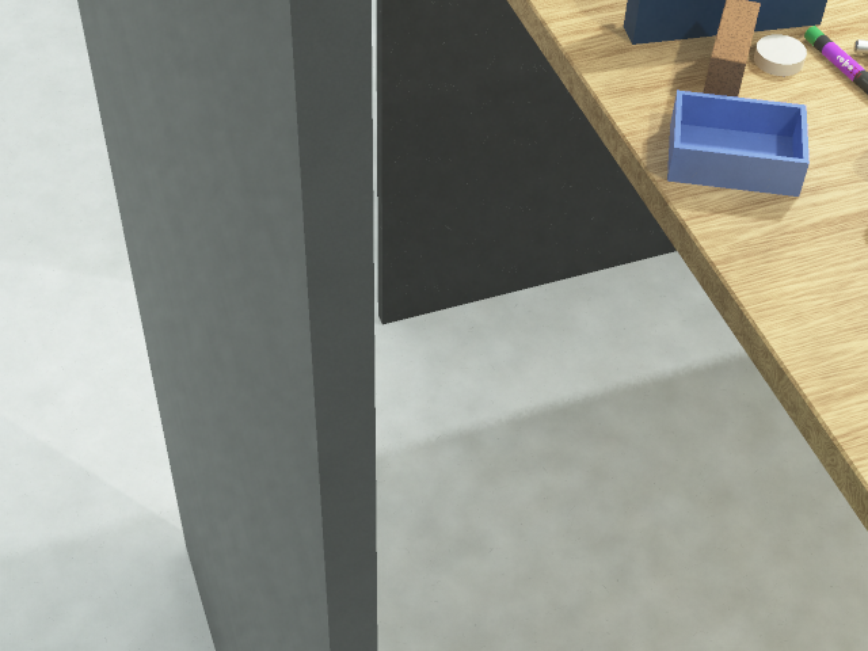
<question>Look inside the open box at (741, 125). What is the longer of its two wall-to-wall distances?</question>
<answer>Approx. 4 inches.</answer>
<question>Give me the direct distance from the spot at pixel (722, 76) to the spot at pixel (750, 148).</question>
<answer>Approx. 2 inches.</answer>
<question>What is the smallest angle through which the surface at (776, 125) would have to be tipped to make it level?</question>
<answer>Approx. 90 degrees.</answer>
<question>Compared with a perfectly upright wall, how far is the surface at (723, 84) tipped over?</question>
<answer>Approx. 0 degrees.</answer>
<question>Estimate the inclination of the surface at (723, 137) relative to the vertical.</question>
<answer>Approx. 90 degrees.</answer>
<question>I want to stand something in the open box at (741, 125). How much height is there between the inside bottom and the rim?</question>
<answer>Approx. 1 inch.</answer>
